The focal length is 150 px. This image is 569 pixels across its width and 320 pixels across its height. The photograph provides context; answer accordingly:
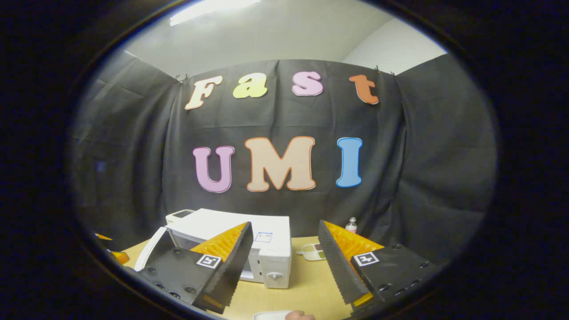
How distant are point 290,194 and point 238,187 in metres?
0.285

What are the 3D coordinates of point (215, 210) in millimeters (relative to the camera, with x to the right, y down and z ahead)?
(-406, 310, 715)

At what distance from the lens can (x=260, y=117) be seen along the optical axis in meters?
0.748

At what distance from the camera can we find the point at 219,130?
28.68 inches

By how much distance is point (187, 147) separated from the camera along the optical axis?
69.3 cm

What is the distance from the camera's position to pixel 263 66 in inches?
30.36

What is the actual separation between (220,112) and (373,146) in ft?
3.164

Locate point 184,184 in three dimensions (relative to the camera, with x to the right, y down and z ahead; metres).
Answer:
(-0.594, 0.145, 0.680)

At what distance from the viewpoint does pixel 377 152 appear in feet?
2.479

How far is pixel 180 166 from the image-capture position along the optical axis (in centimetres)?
67.6

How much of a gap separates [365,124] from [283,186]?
0.657 metres

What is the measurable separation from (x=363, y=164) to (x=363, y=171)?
0.052m

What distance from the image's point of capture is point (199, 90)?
0.727m

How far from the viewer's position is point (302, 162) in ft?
2.464

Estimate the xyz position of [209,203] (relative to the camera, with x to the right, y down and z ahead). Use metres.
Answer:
(-0.440, 0.265, 0.708)

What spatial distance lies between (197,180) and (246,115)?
0.511 meters

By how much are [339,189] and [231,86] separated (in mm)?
982

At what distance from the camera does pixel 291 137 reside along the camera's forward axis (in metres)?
0.757
